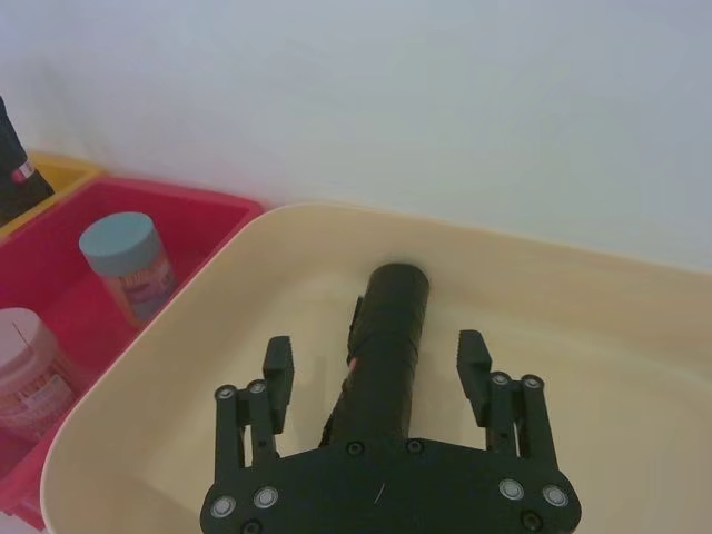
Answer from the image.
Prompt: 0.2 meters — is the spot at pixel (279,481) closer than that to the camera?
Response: Yes

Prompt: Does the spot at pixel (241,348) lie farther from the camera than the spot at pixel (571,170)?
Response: Yes

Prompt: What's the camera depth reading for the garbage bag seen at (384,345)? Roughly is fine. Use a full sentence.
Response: In camera coordinates, the garbage bag seen at (384,345) has a depth of 0.27 meters.

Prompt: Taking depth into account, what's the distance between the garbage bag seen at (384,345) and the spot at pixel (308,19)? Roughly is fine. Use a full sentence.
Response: The distance from the garbage bag seen at (384,345) to the spot at pixel (308,19) is 0.20 meters.

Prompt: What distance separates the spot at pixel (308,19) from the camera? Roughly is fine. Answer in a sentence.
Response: The distance between the camera and the spot at pixel (308,19) comes out to 0.26 meters.

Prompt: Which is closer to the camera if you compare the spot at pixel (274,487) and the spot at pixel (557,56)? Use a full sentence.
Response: From the camera's viewpoint, the closer of the spot at pixel (274,487) and the spot at pixel (557,56) is the spot at pixel (274,487).

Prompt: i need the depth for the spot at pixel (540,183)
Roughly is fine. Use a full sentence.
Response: The spot at pixel (540,183) lies at roughly 0.26 meters from the camera.

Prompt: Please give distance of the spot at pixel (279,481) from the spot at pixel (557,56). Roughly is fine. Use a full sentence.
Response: Between the spot at pixel (279,481) and the spot at pixel (557,56), the distance is 0.23 meters.

